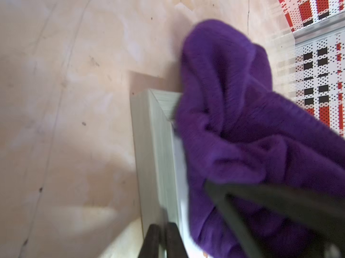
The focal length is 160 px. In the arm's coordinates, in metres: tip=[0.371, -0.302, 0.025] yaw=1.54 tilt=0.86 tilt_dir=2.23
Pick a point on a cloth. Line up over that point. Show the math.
Cloth: pixel (251, 135)
Spot straight below the gripper: (144, 222)
Error right in the picture ≈ 0.048 m
Error up in the picture ≈ 0.054 m
Picture right, in the arm's axes = (cos(yaw), sin(yaw)) = (cos(1.54), sin(1.54)) = (0.031, 1.000)
Picture up, in the arm's axes = (-sin(yaw), cos(yaw)) = (-1.000, 0.031)
Move = error right × picture right + error up × picture up = 0.048 × (0.031, 1.000) + 0.054 × (-1.000, 0.031) = (-0.053, 0.050) m
Target = tip + move = (0.371, -0.302) + (-0.053, 0.050) = (0.318, -0.252) m
Length of the move = √((-0.053)² + 0.050²) = 0.073 m
Lined up before the move (within 0.02 m)? 0.073 ≥ 0.02, so no
